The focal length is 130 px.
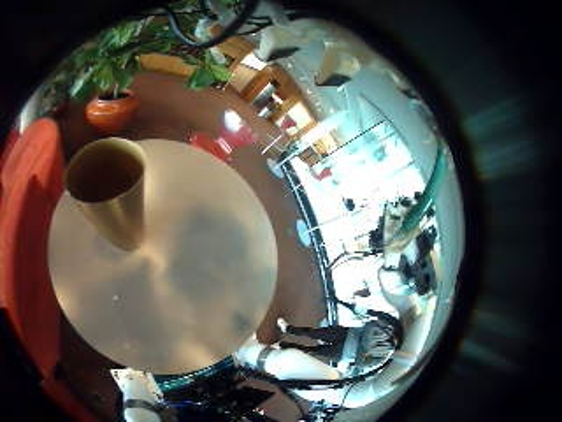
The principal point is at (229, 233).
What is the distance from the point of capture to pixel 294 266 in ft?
6.782

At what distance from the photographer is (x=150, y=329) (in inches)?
10.43

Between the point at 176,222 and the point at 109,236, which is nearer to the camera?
the point at 109,236

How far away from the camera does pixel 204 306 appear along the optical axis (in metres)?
0.371

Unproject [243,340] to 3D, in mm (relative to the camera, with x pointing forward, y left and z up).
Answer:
(392, -50, -386)

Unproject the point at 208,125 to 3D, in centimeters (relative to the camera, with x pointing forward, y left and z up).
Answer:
(215.9, 42.8, 218.1)

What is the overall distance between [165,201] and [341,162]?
17.293ft

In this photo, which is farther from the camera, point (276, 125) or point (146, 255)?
point (276, 125)

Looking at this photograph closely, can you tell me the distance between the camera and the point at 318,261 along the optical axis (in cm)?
263.7

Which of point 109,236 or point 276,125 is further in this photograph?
point 276,125

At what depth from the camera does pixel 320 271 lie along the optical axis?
8.480ft

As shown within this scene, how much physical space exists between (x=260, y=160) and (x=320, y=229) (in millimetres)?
2114

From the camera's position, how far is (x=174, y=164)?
0.476 meters

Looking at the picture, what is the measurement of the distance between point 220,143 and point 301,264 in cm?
233.2

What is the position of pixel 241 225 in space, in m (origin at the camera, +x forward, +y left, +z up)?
(0.567, -0.052, 0.034)

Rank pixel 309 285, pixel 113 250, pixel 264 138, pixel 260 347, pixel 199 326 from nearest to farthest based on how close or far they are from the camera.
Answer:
pixel 113 250
pixel 199 326
pixel 260 347
pixel 309 285
pixel 264 138

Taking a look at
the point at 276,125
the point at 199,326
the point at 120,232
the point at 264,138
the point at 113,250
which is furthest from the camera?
the point at 276,125

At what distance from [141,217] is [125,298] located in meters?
0.232

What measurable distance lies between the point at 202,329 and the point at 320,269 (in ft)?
10.412

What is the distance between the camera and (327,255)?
2511 millimetres

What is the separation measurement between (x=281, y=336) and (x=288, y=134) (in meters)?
6.637

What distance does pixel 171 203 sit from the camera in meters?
0.423

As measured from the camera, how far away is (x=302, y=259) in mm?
2318
